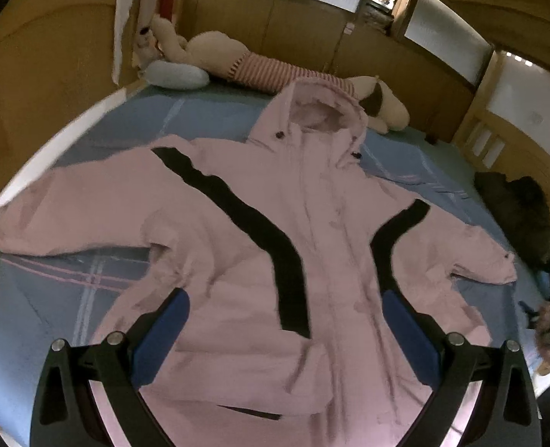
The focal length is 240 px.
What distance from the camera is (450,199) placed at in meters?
0.634

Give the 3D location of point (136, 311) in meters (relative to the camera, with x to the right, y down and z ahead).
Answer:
(-0.123, 0.077, 0.172)

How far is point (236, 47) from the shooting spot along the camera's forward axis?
75.0cm

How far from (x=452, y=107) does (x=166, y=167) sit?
1.735m

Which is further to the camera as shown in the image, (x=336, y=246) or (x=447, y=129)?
(x=447, y=129)

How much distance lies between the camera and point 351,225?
1.280ft

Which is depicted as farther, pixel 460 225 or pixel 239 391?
pixel 460 225

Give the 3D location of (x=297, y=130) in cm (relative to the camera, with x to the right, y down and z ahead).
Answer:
(4.8, -20.4, 48.9)

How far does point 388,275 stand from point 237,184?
28.2 centimetres

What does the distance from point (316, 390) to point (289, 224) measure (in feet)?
0.784

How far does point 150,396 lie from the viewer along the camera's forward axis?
0.427 feet

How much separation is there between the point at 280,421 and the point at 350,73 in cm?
139.2

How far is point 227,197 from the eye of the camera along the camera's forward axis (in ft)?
1.169

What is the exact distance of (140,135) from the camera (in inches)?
18.63

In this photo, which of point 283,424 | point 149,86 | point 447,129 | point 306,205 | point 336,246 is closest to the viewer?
point 283,424

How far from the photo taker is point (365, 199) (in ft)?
1.486

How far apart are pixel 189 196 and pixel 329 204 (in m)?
0.243

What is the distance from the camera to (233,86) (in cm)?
85.5

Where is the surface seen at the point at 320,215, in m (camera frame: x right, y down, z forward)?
(0.077, -0.013, 0.391)

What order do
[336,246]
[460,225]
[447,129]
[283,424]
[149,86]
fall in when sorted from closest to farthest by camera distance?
[283,424], [336,246], [460,225], [149,86], [447,129]

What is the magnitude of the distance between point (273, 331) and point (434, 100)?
1633 millimetres

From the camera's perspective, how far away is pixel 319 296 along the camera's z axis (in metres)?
0.277

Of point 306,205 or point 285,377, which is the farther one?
point 306,205
